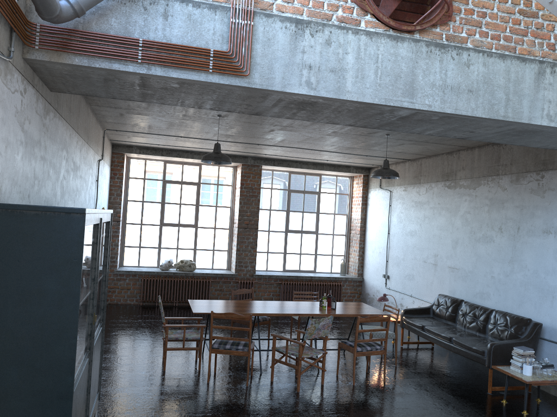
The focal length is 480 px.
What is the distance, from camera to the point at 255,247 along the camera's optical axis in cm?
1268

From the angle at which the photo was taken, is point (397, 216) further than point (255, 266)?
No

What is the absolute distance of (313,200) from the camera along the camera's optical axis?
1391cm

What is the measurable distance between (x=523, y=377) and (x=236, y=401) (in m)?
3.70

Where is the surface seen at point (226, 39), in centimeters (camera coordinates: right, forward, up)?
(-44, 410, 144)

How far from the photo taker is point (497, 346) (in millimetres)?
6859

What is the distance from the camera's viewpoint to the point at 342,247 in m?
14.1

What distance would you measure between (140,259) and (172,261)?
2.92ft

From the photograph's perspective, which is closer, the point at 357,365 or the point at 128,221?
the point at 357,365

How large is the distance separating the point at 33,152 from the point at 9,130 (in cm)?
76

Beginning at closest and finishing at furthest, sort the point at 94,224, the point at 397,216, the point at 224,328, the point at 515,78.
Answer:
the point at 94,224, the point at 515,78, the point at 224,328, the point at 397,216

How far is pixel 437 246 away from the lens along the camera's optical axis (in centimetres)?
1004

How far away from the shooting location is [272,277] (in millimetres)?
12691

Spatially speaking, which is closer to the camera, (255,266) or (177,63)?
(177,63)

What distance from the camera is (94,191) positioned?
8867mm

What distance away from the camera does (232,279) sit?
41.1 feet

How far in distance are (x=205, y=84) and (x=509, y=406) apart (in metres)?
5.70

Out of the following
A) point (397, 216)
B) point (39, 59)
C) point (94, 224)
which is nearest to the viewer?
point (39, 59)

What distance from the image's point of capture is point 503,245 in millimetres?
8148

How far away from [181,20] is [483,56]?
9.57ft

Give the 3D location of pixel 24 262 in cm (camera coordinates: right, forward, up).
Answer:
(-169, 321, -36)

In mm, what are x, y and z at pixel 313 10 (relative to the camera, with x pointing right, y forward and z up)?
(316, 4416, 1815)

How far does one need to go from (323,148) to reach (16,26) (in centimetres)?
759
